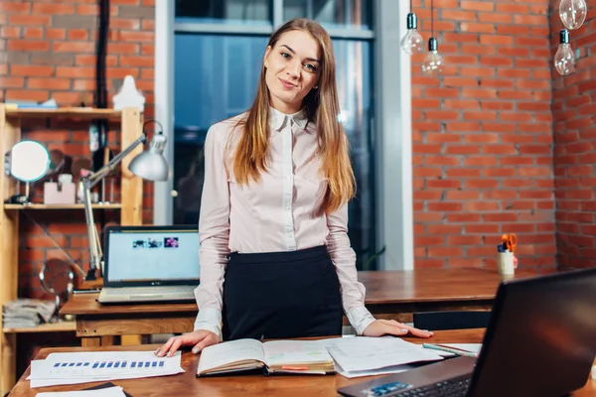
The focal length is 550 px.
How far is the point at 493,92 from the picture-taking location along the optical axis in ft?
11.9

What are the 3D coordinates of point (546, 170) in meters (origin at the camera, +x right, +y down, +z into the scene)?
(1.66, -0.19, 3.69)

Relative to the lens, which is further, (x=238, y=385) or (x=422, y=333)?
(x=422, y=333)

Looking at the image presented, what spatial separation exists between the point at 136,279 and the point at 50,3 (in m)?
1.93

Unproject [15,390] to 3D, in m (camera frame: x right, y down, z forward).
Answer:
(-0.53, 0.36, 1.03)

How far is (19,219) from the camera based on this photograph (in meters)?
3.15

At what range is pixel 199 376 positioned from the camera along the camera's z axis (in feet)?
3.62

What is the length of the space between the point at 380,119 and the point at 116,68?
1704 mm

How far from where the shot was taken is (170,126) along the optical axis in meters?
3.40

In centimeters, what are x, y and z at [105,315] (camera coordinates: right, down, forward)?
(-70, 43, 202)

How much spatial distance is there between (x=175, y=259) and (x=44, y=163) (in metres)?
1.16

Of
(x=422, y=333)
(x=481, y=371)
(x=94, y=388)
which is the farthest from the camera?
(x=422, y=333)

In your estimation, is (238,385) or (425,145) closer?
(238,385)

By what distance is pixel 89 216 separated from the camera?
2.76 m

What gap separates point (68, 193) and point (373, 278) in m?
1.69

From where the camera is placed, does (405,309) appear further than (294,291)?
Yes

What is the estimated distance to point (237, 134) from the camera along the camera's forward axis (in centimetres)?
156

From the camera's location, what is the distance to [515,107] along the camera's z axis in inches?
144

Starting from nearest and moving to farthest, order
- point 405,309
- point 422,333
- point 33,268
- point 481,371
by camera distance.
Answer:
point 481,371 < point 422,333 < point 405,309 < point 33,268

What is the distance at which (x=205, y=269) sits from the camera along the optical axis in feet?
4.95

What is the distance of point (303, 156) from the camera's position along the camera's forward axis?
1.61m

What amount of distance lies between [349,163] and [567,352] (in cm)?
84

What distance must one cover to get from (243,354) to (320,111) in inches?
29.6
